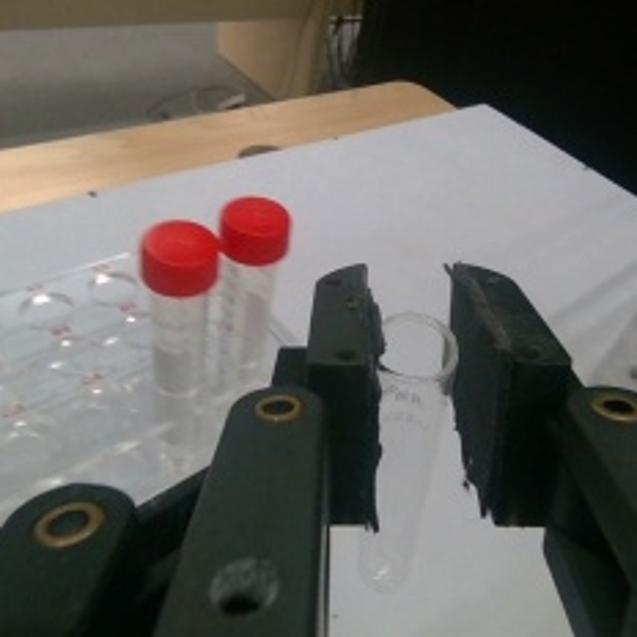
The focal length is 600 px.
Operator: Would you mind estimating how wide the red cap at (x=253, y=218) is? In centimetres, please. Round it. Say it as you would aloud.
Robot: two centimetres
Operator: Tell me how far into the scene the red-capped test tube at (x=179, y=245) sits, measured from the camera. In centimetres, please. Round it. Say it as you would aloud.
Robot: sixteen centimetres
